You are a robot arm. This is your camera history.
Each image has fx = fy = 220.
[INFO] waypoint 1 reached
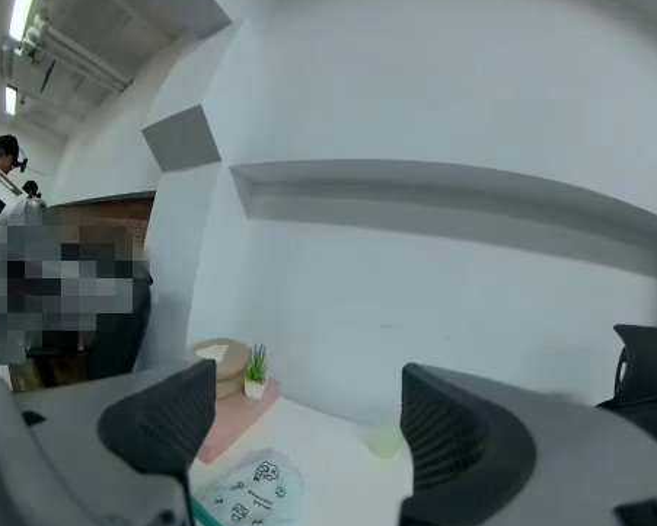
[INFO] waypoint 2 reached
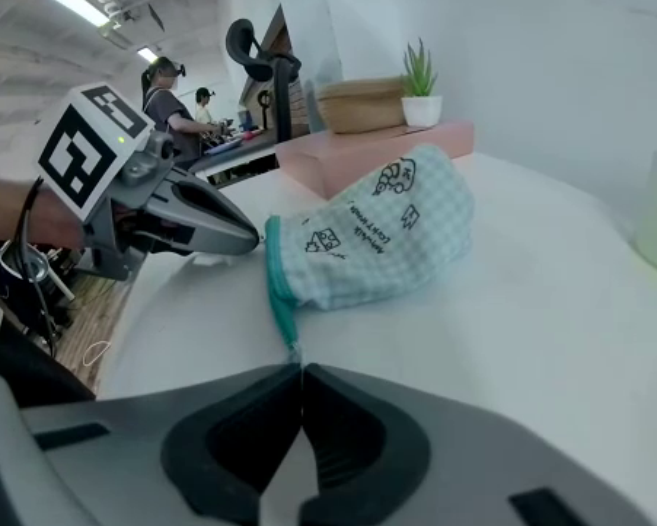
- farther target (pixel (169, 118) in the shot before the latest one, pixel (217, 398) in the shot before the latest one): Pixel (169, 118) in the shot before the latest one
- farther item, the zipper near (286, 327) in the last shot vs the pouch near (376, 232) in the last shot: The pouch
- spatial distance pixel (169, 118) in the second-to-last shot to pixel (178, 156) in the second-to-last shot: 152 mm
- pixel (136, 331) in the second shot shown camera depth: 160 mm
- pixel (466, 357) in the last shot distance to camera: 108 mm
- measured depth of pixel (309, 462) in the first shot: 375 mm
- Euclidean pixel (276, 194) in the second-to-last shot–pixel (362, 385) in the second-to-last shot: 710 mm
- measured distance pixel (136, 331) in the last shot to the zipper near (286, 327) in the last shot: 156 mm
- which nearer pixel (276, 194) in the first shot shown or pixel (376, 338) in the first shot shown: Pixel (376, 338) in the first shot shown
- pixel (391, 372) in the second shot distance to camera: 112 mm
